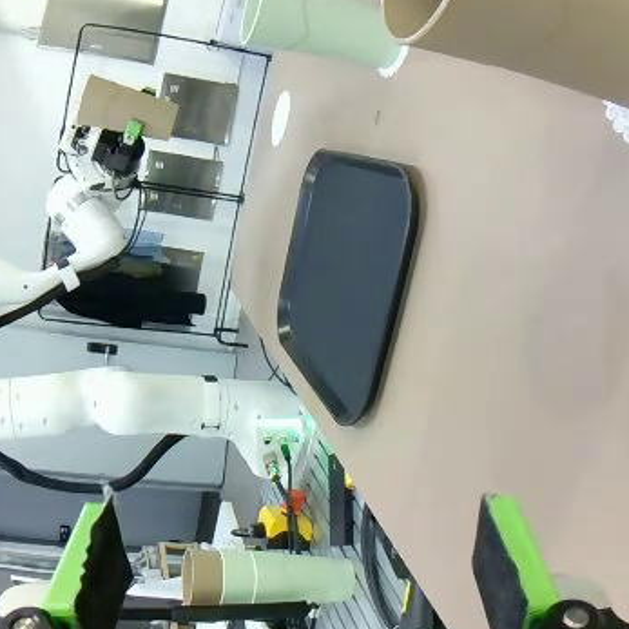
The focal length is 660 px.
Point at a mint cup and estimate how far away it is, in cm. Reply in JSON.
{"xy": [319, 22], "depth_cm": 59.8}
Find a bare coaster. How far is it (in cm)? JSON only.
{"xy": [280, 116], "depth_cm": 107.6}
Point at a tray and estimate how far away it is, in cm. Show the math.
Position in the image: (347, 283)
Edge pixels: (322, 401), (370, 159)
Size in the image = sqrt((370 - 322)**2 + (401 - 159)**2) = 247 px
Physical size ~ 26.6 cm
Distance = focal length * physical size / size in the image = 660 * 26.6 / 247 = 71.1 cm
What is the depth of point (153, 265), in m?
4.343
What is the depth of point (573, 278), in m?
0.372
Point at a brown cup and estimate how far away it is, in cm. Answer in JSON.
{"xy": [546, 15], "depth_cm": 23.6}
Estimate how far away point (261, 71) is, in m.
4.202
